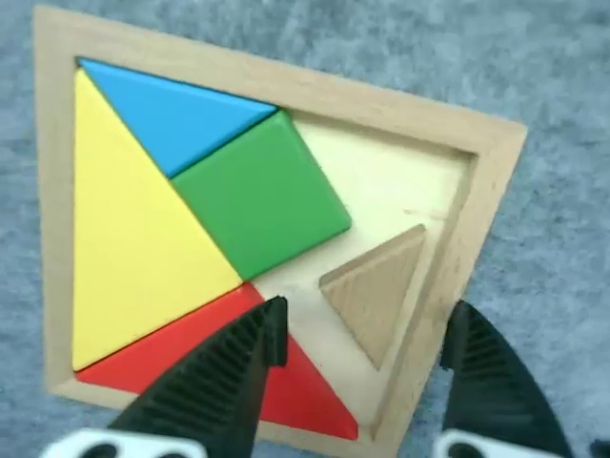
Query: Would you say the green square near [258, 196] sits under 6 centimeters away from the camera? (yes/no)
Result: no
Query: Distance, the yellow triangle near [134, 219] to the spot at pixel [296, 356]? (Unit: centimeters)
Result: About 6.6 centimeters apart.
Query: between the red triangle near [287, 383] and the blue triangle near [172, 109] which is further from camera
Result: Probably the red triangle.
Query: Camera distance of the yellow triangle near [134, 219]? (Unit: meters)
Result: Its depth is about 0.124 meters.
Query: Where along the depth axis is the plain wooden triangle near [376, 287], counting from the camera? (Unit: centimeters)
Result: 12.6 centimeters.
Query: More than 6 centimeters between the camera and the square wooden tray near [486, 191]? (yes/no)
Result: yes
